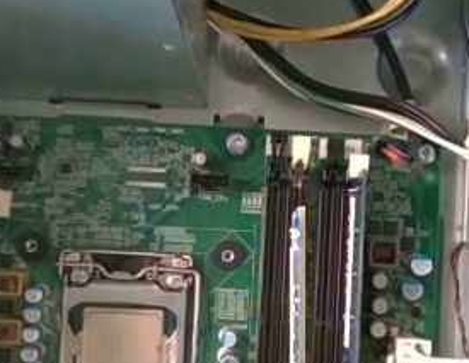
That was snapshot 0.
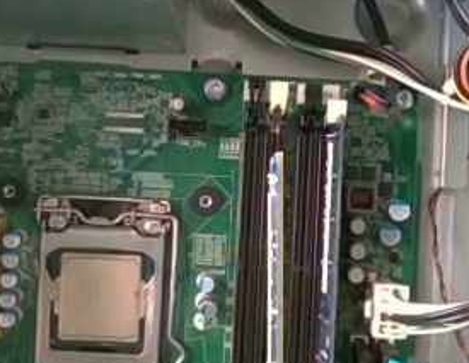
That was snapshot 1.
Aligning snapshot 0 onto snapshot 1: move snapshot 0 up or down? Up.
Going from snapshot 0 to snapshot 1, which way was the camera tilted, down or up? Down.
